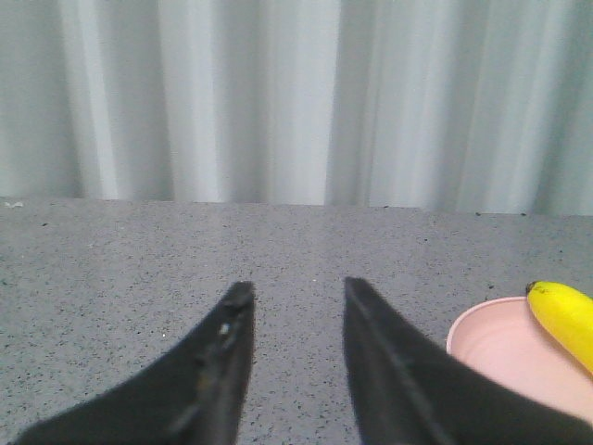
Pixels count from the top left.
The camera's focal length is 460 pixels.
distance camera to the spot at pixel <490, 103> (inches) = 24
depth to the spot at pixel <467, 232> (inches) = 24
the spot at pixel <276, 247> distance from lens (inches) = 21
the spot at pixel <386, 304> distance from lens (inches) = 4
camera range to the spot at pixel <247, 74> (inches) = 24
distance from camera to the spot at pixel <241, 63> (inches) = 24
